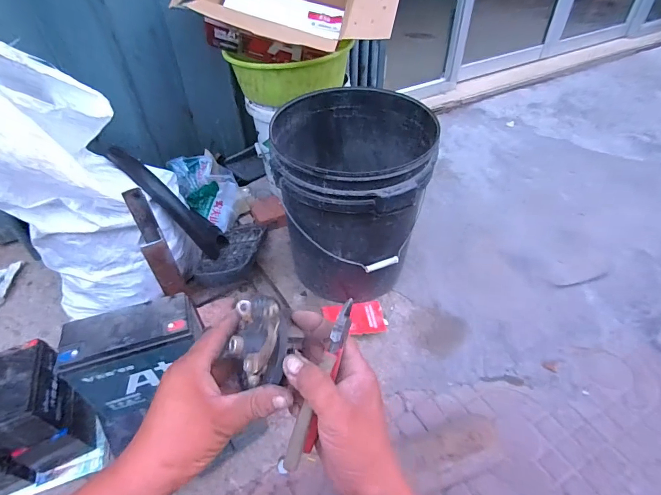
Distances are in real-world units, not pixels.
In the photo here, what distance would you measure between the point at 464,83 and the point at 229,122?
129.7cm

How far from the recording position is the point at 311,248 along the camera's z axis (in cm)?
83.1

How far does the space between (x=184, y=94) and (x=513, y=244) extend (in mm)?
1065

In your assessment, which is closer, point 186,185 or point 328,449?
point 328,449

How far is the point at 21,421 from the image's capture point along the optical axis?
55.2cm

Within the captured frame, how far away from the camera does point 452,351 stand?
883 mm

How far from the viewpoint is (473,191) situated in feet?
4.288

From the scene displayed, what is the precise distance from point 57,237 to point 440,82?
177.3 cm

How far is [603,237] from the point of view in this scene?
1.166m

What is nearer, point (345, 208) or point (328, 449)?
point (328, 449)

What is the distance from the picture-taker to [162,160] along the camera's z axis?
1.109 m

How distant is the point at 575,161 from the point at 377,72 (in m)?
0.836

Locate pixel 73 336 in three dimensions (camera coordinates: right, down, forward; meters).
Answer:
(-0.368, 0.127, 0.500)

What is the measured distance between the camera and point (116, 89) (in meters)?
0.938

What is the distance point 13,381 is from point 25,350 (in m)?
0.064

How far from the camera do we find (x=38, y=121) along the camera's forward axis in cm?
56.6

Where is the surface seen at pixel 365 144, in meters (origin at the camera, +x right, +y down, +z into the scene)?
(0.090, -0.268, 0.952)

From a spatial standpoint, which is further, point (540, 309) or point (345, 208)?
point (540, 309)

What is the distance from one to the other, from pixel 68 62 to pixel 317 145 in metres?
0.653

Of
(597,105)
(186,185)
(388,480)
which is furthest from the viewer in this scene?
(597,105)

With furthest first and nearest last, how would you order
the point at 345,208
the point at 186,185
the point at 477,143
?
the point at 477,143 → the point at 186,185 → the point at 345,208

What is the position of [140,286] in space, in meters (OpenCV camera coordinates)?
(-0.454, 0.094, 0.844)

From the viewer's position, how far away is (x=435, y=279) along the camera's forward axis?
38.88 inches
